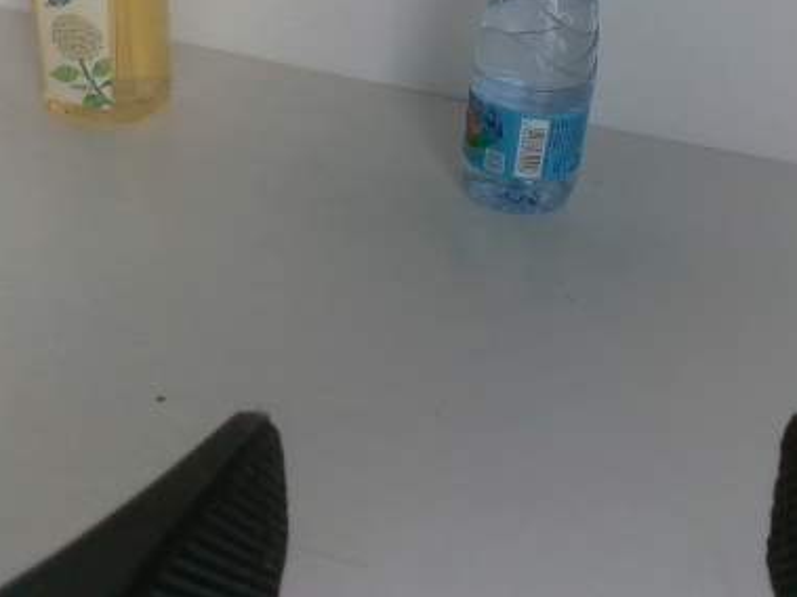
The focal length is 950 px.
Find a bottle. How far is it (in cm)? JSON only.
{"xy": [535, 72], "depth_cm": 48.2}
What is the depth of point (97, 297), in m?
0.408
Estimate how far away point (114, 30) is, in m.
0.531
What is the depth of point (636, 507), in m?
0.337
